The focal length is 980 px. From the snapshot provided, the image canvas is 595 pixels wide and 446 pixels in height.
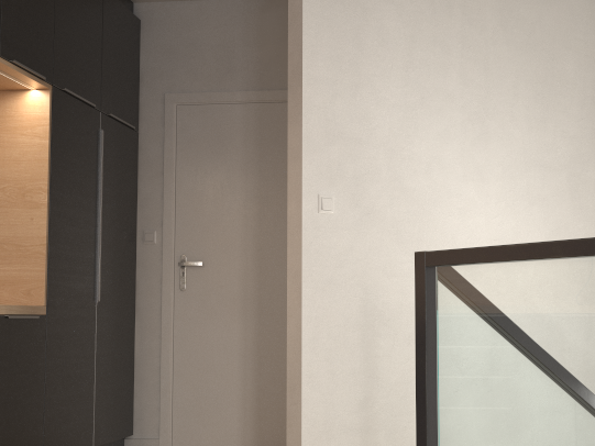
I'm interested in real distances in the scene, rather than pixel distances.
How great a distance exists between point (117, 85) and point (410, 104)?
1.91m

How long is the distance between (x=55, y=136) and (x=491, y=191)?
6.95 feet

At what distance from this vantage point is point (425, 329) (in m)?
3.11

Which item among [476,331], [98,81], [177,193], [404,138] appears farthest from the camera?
[177,193]

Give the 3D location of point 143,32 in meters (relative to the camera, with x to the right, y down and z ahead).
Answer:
(-0.93, -1.15, 5.98)

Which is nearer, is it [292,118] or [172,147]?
[292,118]

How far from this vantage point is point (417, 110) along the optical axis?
4.48 meters

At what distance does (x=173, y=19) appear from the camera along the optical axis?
596 centimetres

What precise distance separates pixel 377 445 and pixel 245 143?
2.24 m

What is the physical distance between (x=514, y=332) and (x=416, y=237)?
1611mm

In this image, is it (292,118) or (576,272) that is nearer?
(576,272)

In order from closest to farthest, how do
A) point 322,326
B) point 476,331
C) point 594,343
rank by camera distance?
point 594,343, point 476,331, point 322,326

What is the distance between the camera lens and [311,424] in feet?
13.2

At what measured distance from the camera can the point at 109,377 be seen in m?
5.40

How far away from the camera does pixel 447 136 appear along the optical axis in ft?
15.0

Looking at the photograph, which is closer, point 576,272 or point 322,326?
point 576,272

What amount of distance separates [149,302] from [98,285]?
617 millimetres

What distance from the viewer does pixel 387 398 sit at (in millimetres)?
4249

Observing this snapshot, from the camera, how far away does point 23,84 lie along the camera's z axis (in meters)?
4.62

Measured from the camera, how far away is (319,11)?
420 centimetres

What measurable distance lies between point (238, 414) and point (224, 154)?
1.52 meters

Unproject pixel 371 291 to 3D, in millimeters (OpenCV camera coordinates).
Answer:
(323, 300, 4243)

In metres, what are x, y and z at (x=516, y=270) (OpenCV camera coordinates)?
(0.64, 0.14, 2.83)
